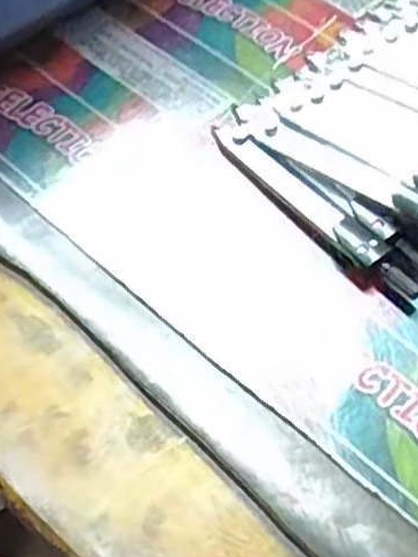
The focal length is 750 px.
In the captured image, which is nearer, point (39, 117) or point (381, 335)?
point (381, 335)

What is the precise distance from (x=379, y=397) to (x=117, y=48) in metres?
0.209

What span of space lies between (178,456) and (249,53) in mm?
205

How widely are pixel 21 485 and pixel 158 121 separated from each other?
17.1cm

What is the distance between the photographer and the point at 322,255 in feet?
0.957

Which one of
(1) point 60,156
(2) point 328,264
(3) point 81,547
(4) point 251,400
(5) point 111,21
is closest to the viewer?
(3) point 81,547

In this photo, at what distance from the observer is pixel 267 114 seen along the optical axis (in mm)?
323

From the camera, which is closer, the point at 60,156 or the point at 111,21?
the point at 60,156

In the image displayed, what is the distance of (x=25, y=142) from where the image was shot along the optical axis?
32.7cm

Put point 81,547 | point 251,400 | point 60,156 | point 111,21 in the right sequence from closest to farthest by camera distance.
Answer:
point 81,547
point 251,400
point 60,156
point 111,21

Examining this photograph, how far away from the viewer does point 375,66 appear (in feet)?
1.107

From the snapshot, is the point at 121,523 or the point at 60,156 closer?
the point at 121,523

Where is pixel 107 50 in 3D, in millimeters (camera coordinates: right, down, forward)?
(-48, -106, 362)

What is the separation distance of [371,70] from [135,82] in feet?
0.343

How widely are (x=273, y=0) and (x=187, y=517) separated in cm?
26.1

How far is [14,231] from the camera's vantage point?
0.292m

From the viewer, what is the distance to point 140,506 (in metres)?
0.228

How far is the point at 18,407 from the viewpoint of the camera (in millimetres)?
248

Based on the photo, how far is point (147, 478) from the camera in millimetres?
233

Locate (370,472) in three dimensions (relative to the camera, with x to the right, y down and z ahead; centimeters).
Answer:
(5.1, 6.1, 23.2)

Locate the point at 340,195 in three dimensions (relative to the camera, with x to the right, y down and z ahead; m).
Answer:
(0.051, -0.032, 0.297)

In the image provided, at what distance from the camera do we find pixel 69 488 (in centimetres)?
23.3

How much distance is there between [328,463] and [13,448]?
4.01 inches
